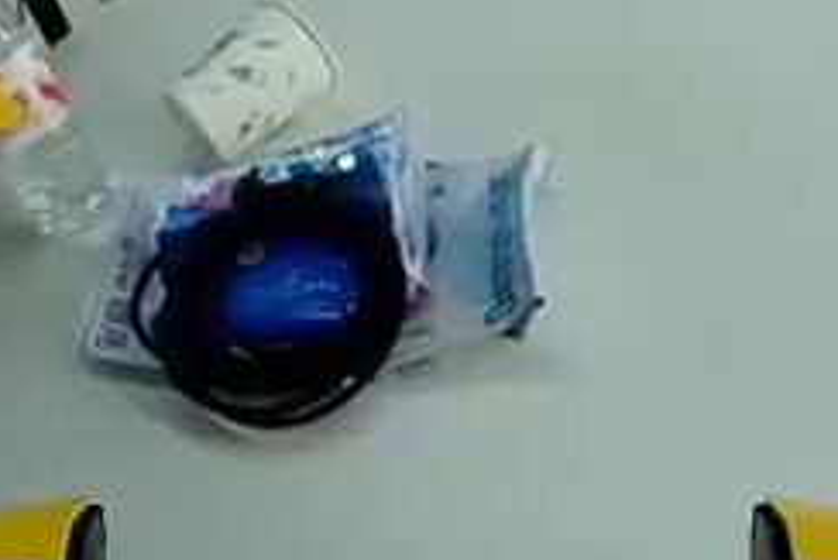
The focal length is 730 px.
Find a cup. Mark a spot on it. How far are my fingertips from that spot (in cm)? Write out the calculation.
Where the fingertips would meet: at (465, 487), depth ~ 12.8 cm
Cup: at (273, 70), depth ~ 37.9 cm
Ahead = object depth - fingertip depth = 37.9 - 12.8 = 25.1 cm
Right of the fingertips ~ -8.1 cm
Down from the fingertips ~ -11.9 cm
Distance = sqrt(ahead**2 + right**2 + down**2) = sqrt(25.1**2 + (-8.1)**2 + (-11.9)**2) = 28.9 cm
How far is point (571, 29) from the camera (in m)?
0.43
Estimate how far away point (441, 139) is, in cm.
37.6
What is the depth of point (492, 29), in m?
0.45
